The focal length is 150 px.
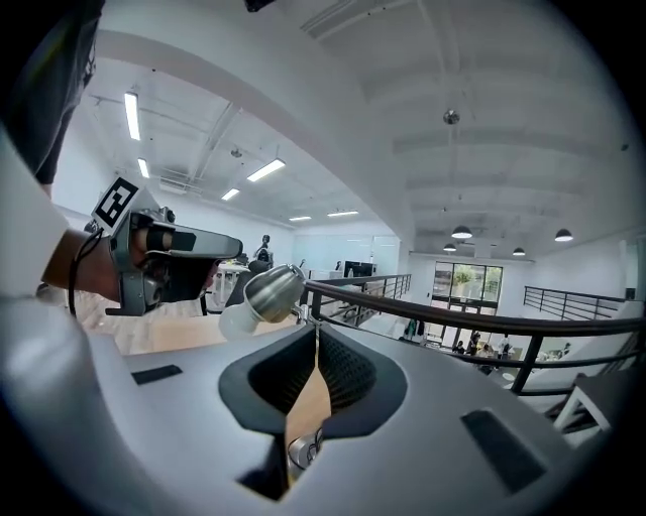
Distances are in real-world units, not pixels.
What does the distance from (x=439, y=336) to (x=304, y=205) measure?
30.935 ft

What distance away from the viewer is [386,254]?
5128mm

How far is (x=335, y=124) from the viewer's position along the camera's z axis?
1237 mm

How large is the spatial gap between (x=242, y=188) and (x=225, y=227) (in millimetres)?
1700

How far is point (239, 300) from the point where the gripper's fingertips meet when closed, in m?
1.628

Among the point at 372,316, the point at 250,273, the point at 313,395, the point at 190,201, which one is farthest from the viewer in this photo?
the point at 190,201

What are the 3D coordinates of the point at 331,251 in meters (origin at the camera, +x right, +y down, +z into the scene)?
(0.427, -0.092, 6.099)

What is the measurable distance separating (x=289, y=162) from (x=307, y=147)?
2997mm

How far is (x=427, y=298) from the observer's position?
21.144 ft

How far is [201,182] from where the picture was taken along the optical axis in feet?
14.762

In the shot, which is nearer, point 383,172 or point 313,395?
point 313,395

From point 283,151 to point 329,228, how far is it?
11.774ft

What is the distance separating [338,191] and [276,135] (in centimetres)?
301.8

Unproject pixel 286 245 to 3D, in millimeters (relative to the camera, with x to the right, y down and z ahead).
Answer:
(-1752, -420, 7551)

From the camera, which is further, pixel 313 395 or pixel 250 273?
pixel 250 273

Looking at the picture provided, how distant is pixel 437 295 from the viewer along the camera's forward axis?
6223mm

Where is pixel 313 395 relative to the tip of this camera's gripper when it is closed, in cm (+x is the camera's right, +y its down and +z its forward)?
(-2.0, 46.7, 33.1)

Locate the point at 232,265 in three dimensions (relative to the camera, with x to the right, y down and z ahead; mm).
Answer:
(-2317, 313, 3676)

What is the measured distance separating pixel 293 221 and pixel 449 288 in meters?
8.179

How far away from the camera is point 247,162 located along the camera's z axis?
3.690m

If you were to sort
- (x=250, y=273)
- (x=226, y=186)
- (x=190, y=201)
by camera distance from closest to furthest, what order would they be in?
(x=250, y=273) < (x=190, y=201) < (x=226, y=186)

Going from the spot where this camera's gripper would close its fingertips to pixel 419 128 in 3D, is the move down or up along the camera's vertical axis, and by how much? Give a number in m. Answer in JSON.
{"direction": "up", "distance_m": 2.306}

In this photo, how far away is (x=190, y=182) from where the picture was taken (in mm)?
4171

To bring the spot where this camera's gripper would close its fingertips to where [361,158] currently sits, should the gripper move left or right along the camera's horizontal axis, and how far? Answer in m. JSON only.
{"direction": "right", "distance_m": 0.526}

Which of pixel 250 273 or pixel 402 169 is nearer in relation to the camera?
pixel 250 273

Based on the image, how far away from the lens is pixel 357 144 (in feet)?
5.290

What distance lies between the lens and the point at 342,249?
590.0cm
